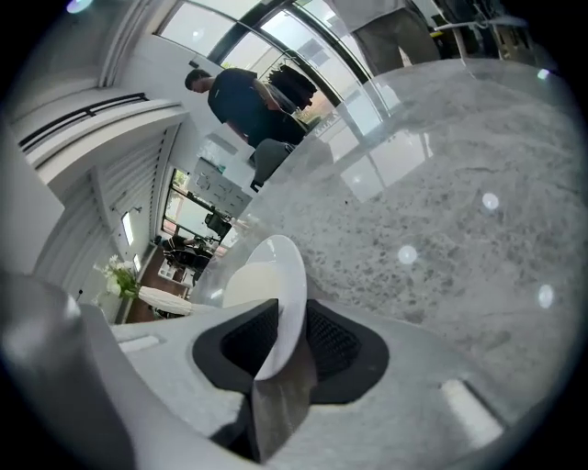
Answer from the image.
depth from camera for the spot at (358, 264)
Roughly 0.093 m.
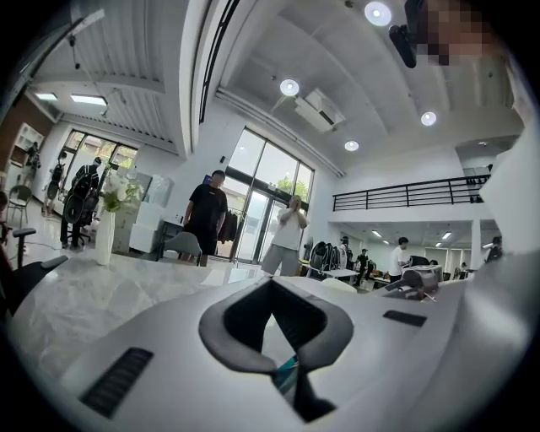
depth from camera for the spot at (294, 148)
Roughly 4.527 m.
